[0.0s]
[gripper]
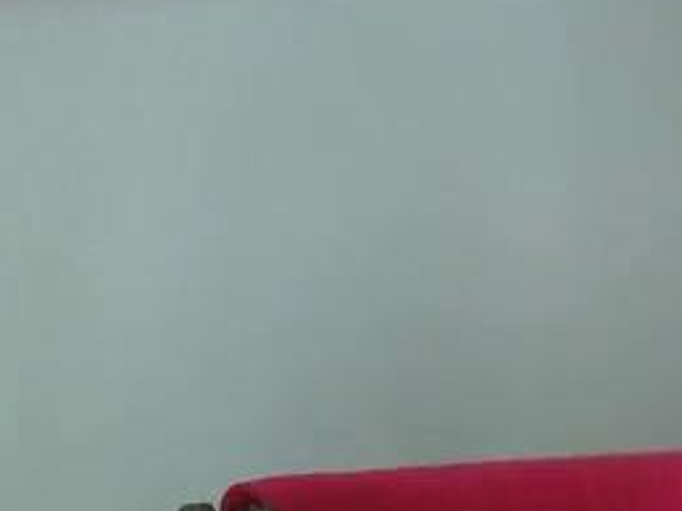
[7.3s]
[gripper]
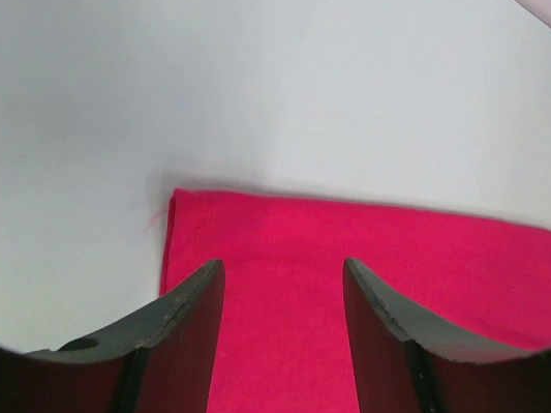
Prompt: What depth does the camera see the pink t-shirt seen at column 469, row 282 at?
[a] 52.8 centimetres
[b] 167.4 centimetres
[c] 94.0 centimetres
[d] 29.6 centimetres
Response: d

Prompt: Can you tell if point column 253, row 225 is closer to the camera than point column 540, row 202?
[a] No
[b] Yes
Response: b

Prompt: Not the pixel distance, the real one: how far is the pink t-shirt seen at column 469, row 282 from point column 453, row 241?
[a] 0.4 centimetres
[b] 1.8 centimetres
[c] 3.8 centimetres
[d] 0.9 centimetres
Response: c

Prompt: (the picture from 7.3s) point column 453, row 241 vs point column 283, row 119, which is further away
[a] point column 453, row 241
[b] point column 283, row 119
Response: a

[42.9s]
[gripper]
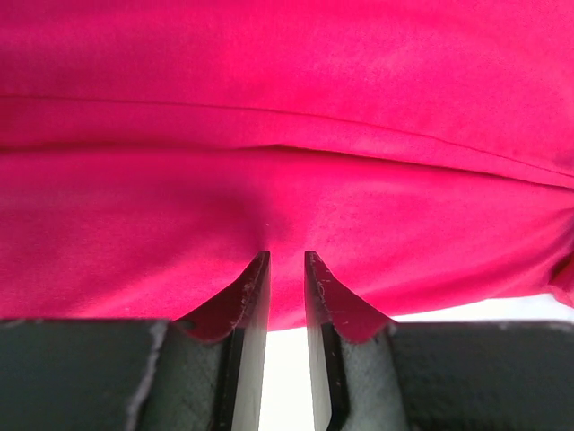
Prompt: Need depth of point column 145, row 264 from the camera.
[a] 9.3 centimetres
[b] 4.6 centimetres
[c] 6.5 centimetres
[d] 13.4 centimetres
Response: d

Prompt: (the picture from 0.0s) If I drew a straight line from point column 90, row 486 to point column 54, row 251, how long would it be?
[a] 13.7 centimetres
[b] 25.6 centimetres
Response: a

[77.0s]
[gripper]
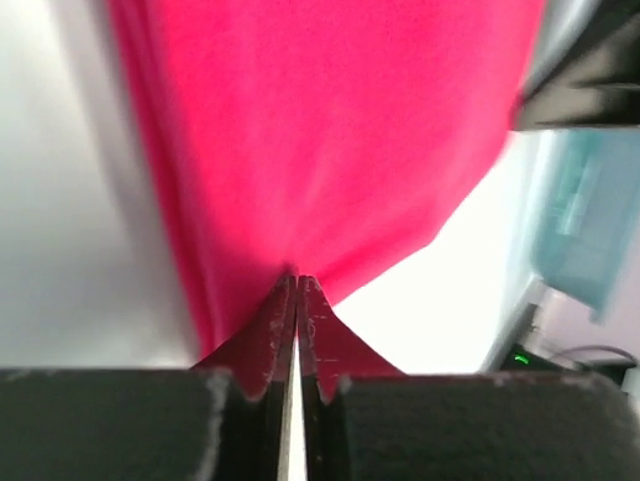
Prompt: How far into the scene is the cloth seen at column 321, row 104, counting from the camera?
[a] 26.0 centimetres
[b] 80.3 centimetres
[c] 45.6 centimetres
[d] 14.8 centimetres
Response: d

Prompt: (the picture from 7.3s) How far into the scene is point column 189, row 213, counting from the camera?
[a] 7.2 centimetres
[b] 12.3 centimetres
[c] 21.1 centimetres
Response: c

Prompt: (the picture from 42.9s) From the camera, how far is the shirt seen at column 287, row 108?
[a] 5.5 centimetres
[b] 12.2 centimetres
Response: b

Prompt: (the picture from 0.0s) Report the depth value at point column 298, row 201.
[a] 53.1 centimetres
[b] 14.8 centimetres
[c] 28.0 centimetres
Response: a

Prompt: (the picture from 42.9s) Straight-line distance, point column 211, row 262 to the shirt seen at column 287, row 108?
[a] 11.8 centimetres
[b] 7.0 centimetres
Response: b

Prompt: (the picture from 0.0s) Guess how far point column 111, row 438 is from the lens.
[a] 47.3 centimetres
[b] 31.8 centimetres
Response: a

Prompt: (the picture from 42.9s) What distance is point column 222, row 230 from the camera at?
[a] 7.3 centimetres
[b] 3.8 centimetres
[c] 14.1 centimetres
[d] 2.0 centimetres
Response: c

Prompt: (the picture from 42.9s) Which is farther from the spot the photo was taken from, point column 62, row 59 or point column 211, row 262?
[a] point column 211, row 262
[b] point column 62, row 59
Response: a

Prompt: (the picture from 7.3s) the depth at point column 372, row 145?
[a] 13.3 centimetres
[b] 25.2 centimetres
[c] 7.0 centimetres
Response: b

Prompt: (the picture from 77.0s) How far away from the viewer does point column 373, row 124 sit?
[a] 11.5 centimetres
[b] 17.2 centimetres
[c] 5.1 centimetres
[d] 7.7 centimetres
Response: b

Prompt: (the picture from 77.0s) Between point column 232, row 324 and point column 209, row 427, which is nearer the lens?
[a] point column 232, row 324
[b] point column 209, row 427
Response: b

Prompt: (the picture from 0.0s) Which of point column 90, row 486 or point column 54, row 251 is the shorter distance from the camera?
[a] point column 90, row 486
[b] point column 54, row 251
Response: a

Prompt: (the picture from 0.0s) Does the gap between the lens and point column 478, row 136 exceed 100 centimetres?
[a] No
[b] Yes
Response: a

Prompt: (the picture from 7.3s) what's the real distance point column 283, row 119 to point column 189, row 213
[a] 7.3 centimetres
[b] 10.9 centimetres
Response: a

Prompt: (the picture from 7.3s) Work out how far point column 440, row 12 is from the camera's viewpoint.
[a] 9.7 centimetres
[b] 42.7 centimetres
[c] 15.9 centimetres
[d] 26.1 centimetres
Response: d

